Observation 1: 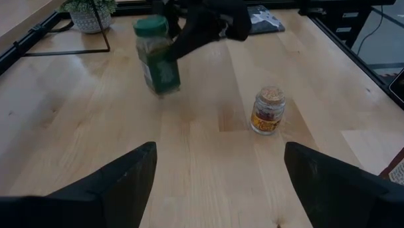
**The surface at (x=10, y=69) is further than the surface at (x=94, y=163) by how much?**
Estimated 16.8 centimeters.

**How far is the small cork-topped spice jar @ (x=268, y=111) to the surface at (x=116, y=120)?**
They're about 22.1 centimeters apart.

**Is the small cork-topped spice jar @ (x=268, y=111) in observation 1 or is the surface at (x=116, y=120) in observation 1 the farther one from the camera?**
The surface at (x=116, y=120) in observation 1, by depth.

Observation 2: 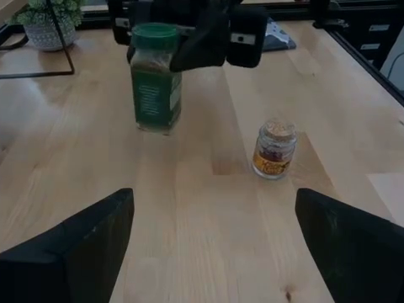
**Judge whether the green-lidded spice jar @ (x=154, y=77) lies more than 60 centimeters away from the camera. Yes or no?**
No.

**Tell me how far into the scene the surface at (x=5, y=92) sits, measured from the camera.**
About 43.2 centimeters from the camera.

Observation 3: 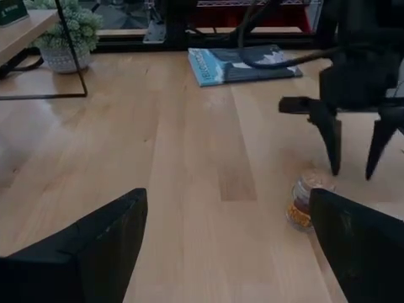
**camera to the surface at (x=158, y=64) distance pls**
Somewhere near 60.4 centimeters.

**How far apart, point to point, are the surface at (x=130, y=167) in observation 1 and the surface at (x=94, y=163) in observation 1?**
Estimated: 22.7 centimeters.

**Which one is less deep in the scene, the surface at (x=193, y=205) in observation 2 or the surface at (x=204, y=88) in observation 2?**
Pretty sure it's the surface at (x=193, y=205) in observation 2.

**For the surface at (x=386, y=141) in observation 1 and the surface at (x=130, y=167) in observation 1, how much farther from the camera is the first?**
20.6 centimeters behind.

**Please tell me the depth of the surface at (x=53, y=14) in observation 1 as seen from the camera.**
About 60.4 centimeters from the camera.

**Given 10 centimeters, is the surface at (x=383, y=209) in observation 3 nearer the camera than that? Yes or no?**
No.

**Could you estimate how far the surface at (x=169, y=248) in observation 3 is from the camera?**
26.3 centimeters or so.

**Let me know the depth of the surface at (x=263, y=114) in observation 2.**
Roughly 38.5 centimeters from the viewpoint.

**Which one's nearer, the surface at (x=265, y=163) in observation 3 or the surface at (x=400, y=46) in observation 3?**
The surface at (x=400, y=46) in observation 3 is nearer.

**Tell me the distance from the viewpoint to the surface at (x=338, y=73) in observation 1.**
39.9 centimeters or so.

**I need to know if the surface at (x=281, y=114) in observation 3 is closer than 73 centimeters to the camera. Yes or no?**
Yes.

